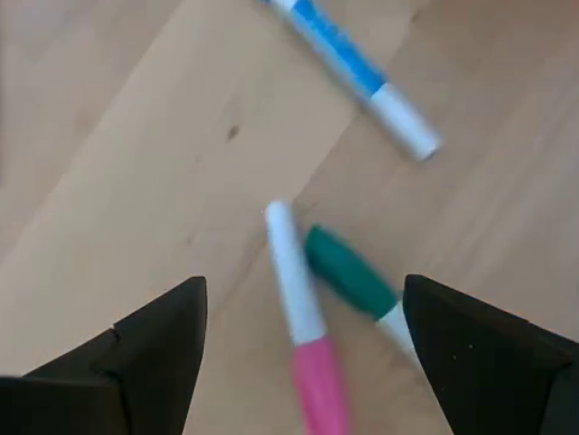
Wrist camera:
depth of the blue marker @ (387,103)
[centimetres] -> 14.0 centimetres
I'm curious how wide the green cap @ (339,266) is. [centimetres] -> 1.4 centimetres
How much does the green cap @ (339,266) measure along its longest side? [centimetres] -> 3.7 centimetres
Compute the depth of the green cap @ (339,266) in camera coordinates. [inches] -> 5.3 inches
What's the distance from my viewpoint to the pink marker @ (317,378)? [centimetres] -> 13.3 centimetres
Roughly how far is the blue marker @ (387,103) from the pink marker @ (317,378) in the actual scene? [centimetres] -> 10.0 centimetres
